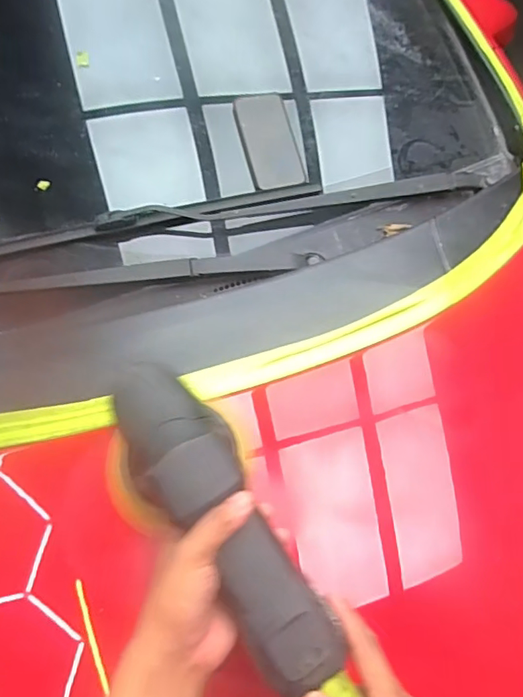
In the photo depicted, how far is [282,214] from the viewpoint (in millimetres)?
775

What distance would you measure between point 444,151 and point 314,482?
994mm

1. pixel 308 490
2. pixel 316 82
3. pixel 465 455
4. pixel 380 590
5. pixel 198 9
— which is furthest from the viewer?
pixel 198 9

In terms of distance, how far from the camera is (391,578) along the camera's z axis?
1338mm

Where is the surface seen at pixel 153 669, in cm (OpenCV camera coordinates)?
(-7.4, 22.1, 36.2)

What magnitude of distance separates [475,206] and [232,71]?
2198mm

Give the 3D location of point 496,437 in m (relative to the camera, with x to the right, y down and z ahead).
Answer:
(0.446, 0.169, 0.998)

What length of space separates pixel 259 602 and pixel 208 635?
46 mm

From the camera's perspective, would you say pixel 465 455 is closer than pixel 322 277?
No

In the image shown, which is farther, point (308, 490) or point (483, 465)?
point (308, 490)

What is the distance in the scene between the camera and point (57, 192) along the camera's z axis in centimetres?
76.4

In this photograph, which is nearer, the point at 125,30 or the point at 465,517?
the point at 465,517

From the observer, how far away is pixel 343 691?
1.214ft

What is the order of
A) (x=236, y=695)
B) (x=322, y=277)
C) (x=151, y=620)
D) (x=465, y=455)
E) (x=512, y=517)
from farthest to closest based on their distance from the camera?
(x=465, y=455) > (x=512, y=517) > (x=322, y=277) > (x=236, y=695) > (x=151, y=620)

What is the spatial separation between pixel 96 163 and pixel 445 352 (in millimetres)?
1682

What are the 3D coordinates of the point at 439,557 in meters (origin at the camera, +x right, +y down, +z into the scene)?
(0.428, 0.502, 1.264)

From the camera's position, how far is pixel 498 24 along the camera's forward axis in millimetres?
1267

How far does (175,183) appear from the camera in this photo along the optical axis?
223.3 cm

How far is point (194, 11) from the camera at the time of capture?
95.96 inches

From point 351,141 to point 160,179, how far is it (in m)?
0.81

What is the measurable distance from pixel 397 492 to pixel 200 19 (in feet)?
7.55

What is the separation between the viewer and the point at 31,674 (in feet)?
4.95

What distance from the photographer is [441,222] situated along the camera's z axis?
75.3 cm
